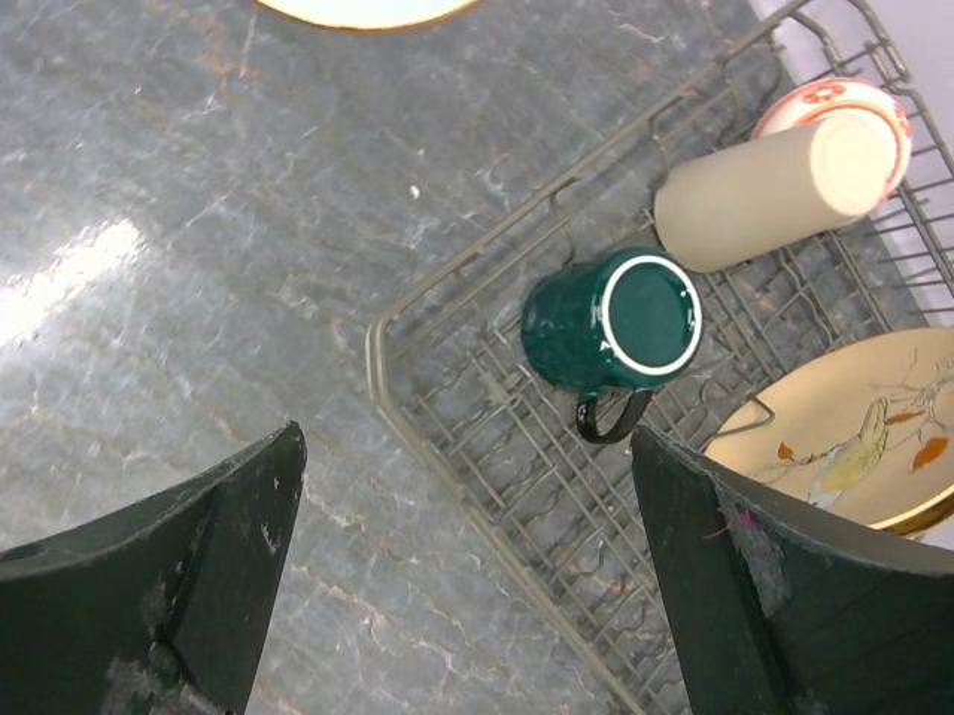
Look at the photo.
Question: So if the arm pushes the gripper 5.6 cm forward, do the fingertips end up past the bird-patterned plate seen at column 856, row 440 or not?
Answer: No.

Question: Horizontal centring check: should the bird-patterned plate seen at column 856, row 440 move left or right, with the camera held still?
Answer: Left.

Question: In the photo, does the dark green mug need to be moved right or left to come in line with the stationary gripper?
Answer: Left.

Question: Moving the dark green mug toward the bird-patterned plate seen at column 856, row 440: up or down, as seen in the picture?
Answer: Down.

